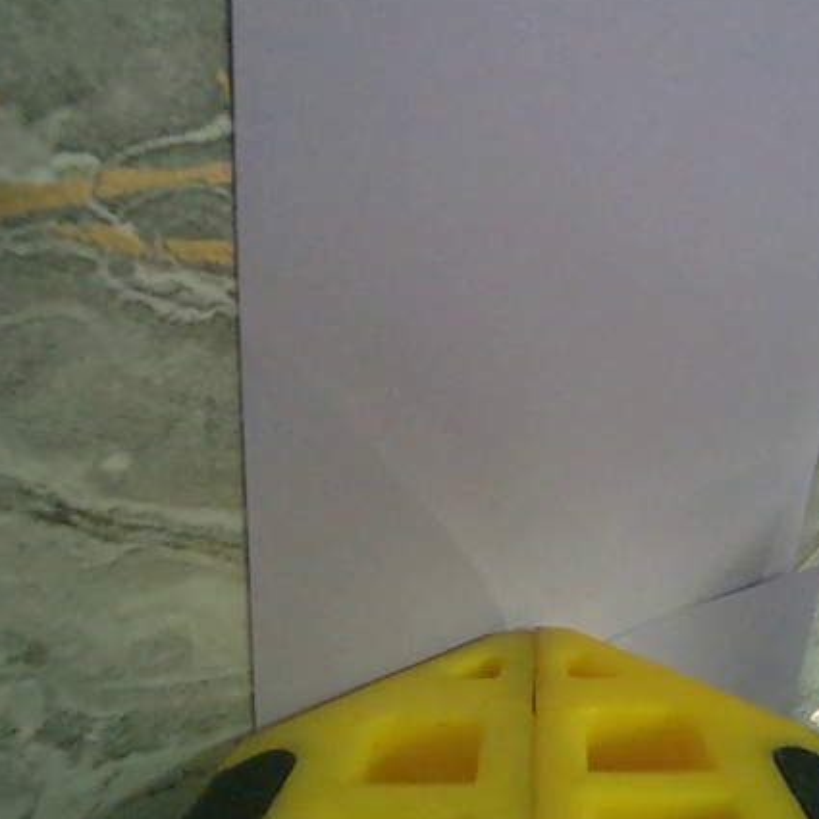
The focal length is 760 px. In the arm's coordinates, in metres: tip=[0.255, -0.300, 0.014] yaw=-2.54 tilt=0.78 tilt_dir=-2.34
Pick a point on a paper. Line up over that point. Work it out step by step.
Paper: pixel (557, 166)
Spot straight below the gripper: (520, 667)
Gap right in the picture ≈ 0.005 m
Gap up in the picture ≈ 0.060 m
Picture right, in the arm's axes = (cos(yaw), sin(yaw)) = (cos(-2.54), sin(-2.54)) = (-0.824, -0.566)
Picture up, in the arm's axes = (-sin(yaw), cos(yaw)) = (0.566, -0.824)
Move = gap right · picture right + gap up · picture up = 0.005 · (-0.824, -0.566) + 0.060 · (0.566, -0.824) = (0.030, -0.052) m
Target = tip + move = (0.255, -0.300) + (0.030, -0.052) = (0.285, -0.352) m
Distance to move = √(0.030² + (-0.052)²) = 0.060 m
Already lined up (within 0.02 m)? 0.060 ≥ 0.02, so no
